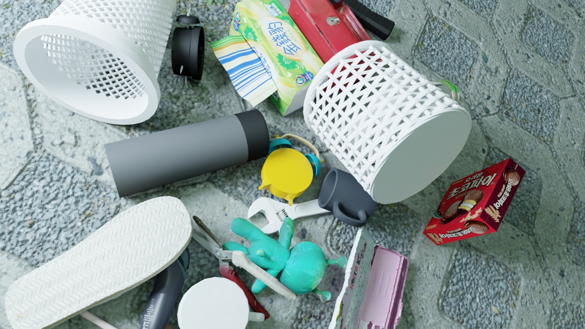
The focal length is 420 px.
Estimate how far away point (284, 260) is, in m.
0.617
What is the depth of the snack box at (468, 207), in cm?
74.3
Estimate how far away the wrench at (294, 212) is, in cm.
73.5
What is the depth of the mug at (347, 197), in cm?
69.2
